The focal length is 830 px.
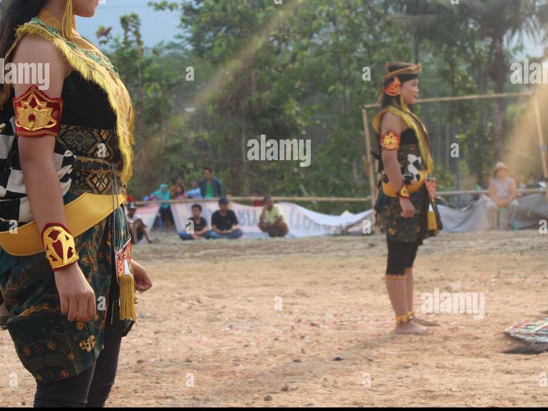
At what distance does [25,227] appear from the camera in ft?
7.66

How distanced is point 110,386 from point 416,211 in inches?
147

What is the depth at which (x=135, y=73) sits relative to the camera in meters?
20.4

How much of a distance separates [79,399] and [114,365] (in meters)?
0.25

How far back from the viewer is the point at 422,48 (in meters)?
25.2

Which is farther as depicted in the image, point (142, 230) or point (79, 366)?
point (142, 230)

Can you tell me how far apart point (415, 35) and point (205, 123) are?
22.0ft

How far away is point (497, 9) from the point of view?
2233cm

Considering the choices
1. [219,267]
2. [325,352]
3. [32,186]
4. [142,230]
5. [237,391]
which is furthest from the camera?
[142,230]

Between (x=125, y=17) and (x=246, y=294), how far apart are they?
517 inches

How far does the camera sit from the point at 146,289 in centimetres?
276

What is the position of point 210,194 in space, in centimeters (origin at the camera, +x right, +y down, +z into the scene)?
(-128, -23, 1662)

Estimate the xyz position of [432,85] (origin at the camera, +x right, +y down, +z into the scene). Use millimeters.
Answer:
(7878, -5965, 40779)

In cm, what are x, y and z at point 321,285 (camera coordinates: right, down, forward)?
(52, 87, 901)

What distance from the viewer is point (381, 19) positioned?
22608 mm

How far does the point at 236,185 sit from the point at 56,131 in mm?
17730

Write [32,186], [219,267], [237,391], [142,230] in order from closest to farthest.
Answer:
[32,186]
[237,391]
[219,267]
[142,230]

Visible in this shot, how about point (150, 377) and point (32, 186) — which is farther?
point (150, 377)

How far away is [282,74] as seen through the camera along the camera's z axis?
67.2 feet

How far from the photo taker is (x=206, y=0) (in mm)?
20464

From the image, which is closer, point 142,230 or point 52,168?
point 52,168

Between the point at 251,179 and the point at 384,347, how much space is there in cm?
1448

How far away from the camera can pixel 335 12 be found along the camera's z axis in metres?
20.9
